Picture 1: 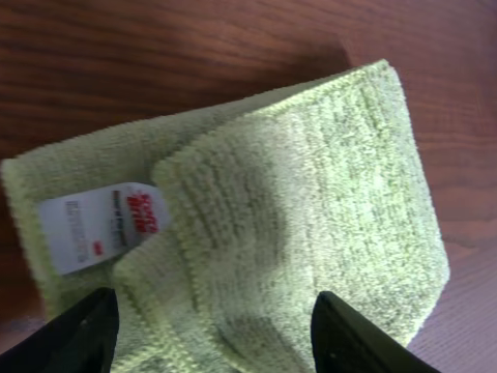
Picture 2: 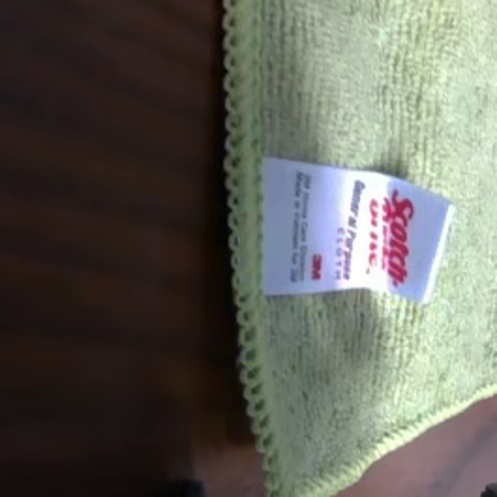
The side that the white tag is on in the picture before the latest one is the left.
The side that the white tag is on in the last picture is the right.
